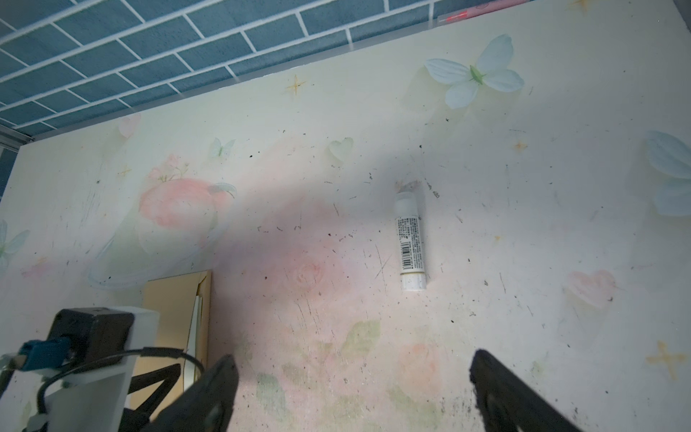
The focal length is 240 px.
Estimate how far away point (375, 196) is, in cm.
29.8
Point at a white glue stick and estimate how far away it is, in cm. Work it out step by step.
Location: (414, 281)
Edges: (404, 192), (414, 290)
Apparent span = √((414 − 404)² + (290 − 192)²) = 99 px
Actual span ≈ 9.8 cm
Depth = focal length × actual span ÷ apparent span = 240 × 9.8 ÷ 99 = 23.8 cm
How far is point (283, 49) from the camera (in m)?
0.400
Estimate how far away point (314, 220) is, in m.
0.310
